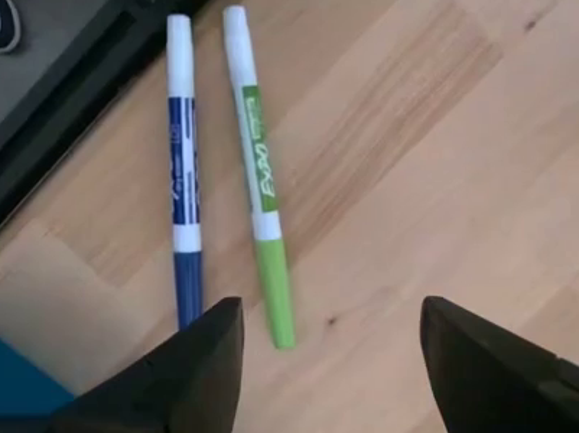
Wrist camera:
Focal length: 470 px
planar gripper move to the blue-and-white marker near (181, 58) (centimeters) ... 5.0 left; 6.0 up
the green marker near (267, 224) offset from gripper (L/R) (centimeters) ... 1.7 left
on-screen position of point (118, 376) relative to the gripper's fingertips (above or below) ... below
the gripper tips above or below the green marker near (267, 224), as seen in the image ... below
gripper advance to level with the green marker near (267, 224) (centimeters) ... 8.7
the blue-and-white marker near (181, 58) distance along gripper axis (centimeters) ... 9.7
